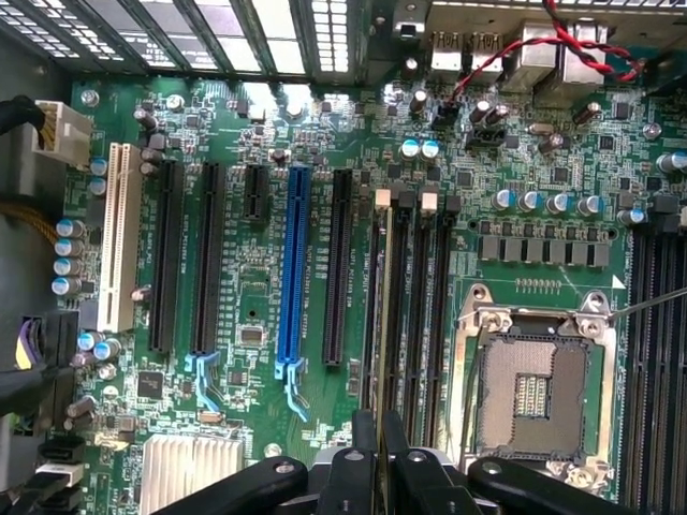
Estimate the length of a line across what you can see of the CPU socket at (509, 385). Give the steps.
True size ≈ 7.9 cm
Opposite edges: (450, 382), (613, 392)
Size in the image = √((613 − 450)² + (392 − 382)²) = 163 px
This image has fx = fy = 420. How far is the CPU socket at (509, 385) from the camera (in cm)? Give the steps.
Distance from the camera = focal length × true size ÷ size in the image = 420 × 7.9 ÷ 163 = 20.4 cm
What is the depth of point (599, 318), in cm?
19.9
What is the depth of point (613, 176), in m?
0.202
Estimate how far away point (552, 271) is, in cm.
20.2
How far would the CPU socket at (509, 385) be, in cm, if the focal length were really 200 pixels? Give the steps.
Distance from the camera = focal length × true size ÷ size in the image = 200 × 7.9 ÷ 163 = 9.7 cm
